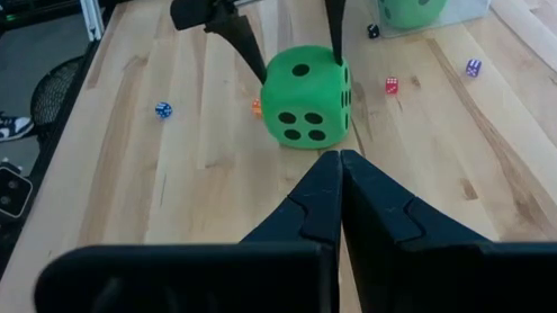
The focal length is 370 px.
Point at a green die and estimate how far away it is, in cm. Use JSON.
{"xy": [306, 95], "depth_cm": 33.0}
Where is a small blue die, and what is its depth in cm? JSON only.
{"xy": [163, 109], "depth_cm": 45.5}
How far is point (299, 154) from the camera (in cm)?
38.3
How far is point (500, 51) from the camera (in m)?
0.43
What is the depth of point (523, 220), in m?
0.30
